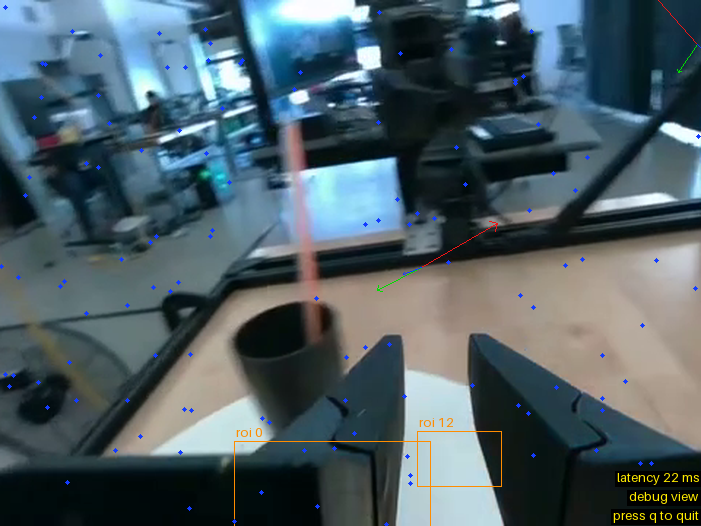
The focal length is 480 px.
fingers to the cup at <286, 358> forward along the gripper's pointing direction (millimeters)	169
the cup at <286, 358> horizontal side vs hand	left
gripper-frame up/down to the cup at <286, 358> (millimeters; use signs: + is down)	+102
